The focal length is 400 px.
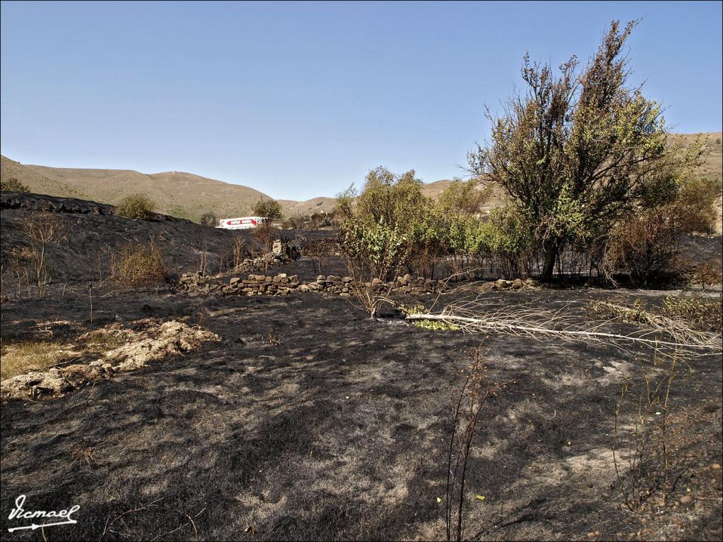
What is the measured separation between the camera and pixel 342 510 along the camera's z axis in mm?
2758

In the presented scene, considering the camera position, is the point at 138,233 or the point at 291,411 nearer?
the point at 291,411

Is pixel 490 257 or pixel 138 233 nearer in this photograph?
pixel 490 257

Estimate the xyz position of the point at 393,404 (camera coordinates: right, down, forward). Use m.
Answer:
(0.32, 1.35, 4.09)

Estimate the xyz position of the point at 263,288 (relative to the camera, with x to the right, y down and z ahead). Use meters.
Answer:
(-2.64, 0.46, 10.81)

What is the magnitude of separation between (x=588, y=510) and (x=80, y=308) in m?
9.74

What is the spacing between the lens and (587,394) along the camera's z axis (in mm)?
4047

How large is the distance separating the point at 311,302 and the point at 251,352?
3.74m

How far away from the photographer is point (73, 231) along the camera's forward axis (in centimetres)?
1521

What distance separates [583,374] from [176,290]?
33.0 ft

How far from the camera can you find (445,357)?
5176 mm

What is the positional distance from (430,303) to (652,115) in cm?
706

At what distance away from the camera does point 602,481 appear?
8.44 feet

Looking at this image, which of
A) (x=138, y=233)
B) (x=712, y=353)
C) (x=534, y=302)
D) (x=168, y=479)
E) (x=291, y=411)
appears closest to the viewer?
(x=168, y=479)

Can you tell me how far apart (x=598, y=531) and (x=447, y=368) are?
9.03 ft

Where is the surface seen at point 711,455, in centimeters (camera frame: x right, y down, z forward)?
(201, 106, 232)

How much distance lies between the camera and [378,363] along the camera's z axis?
17.2 feet

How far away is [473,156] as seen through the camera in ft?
38.4

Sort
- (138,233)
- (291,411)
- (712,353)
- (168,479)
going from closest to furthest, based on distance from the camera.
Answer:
1. (168,479)
2. (291,411)
3. (712,353)
4. (138,233)

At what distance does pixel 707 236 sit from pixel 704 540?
68.3 ft

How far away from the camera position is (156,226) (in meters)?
17.9

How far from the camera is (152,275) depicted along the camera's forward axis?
11.9 m
